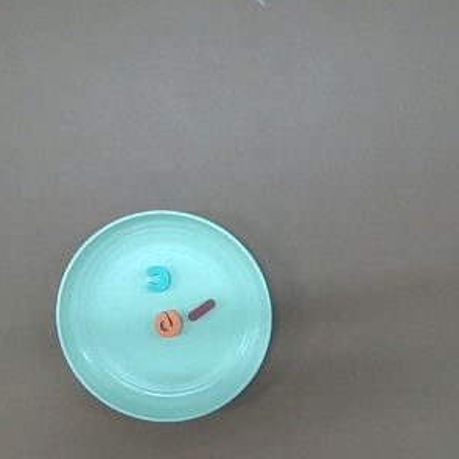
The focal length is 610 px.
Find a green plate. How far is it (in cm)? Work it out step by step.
Pixel: (150, 375)
Endpoints: (88, 240), (240, 391)
Size in pixels = sqrt((240 - 88)^2 + (391 - 240)^2) = 214 px
Physical size ≈ 19.8 cm
Depth = focal length * physical size / size in pixels = 610 * 19.8 / 214 = 56.4 cm
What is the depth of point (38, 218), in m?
0.57
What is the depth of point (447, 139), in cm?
55.0
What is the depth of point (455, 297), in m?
0.57
